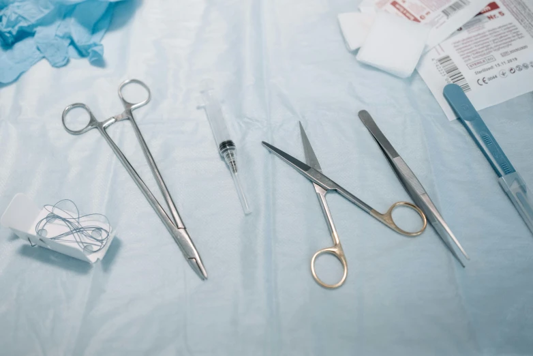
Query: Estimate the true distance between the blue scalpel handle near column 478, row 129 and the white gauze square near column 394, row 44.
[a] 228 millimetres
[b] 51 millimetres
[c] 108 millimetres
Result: c
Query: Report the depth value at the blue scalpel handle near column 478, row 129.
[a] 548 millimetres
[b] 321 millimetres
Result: a
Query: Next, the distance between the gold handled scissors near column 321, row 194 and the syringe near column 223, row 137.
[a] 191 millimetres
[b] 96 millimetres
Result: b
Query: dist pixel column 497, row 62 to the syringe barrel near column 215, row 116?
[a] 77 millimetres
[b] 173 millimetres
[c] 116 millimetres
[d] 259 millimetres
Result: d
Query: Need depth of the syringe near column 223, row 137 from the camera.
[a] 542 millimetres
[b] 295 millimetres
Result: a
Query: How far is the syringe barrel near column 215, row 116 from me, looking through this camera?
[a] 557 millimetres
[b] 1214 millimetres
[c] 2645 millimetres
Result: a
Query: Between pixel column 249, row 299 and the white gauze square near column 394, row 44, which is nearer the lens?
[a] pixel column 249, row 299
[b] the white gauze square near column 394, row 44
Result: a
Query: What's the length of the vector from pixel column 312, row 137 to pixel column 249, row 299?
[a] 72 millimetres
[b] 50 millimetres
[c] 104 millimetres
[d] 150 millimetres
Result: d
